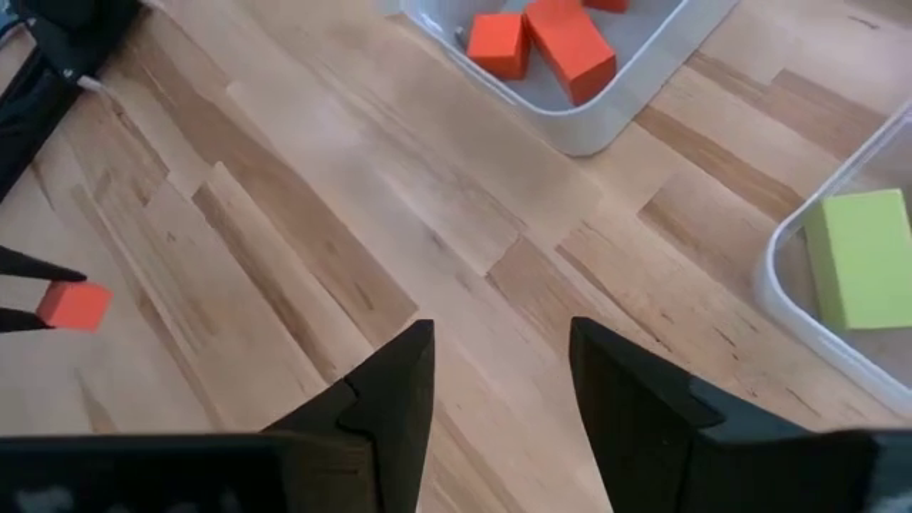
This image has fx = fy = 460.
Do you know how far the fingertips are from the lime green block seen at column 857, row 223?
19.6 centimeters

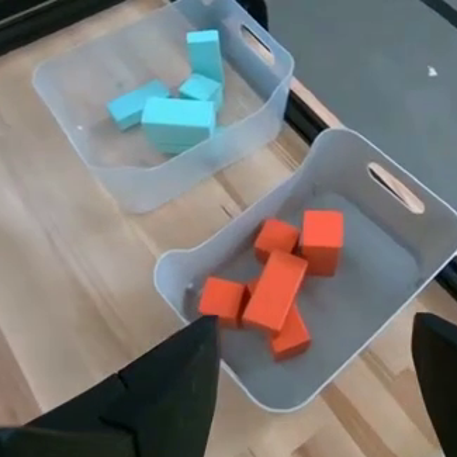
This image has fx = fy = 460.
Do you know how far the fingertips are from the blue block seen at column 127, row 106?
42.3 centimeters

